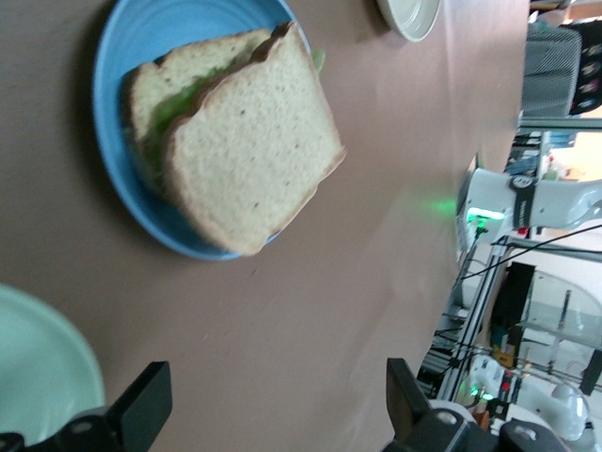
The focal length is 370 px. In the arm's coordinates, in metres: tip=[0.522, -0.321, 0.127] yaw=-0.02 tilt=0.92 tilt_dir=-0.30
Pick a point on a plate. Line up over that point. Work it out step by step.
Plate: pixel (143, 28)
Where the gripper would land: (131, 287)
Gap right in the picture ≈ 0.030 m
Gap up in the picture ≈ 0.160 m
Picture right, in the arm's axes = (cos(yaw), sin(yaw)) = (cos(-0.02), sin(-0.02)) = (1.000, -0.020)
Picture up, in the arm's axes = (-sin(yaw), cos(yaw)) = (0.020, 1.000)
Move = gap right · picture right + gap up · picture up = 0.030 · (1.000, -0.020) + 0.160 · (0.020, 1.000) = (0.033, 0.159) m
Goal = tip + move = (0.522, -0.321) + (0.033, 0.159) = (0.555, -0.162) m
Distance to move = √(0.033² + 0.159²) = 0.162 m
Lined up before moving (within 0.02 m)? 0.162 ≥ 0.02, so no
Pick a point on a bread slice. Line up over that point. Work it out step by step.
Bread slice: pixel (247, 159)
Where the gripper would land: (131, 287)
Gap right in the picture ≈ 0.069 m
Gap up in the picture ≈ 0.080 m
Picture right, in the arm's axes = (cos(yaw), sin(yaw)) = (cos(-0.02), sin(-0.02)) = (1.000, -0.020)
Picture up, in the arm's axes = (-sin(yaw), cos(yaw)) = (0.020, 1.000)
Move = gap right · picture right + gap up · picture up = 0.069 · (1.000, -0.020) + 0.080 · (0.020, 1.000) = (0.071, 0.079) m
Goal = tip + move = (0.522, -0.321) + (0.071, 0.079) = (0.593, -0.242) m
Distance to move = √(0.071² + 0.079²) = 0.106 m
Lined up before moving (within 0.02 m)? 0.106 ≥ 0.02, so no
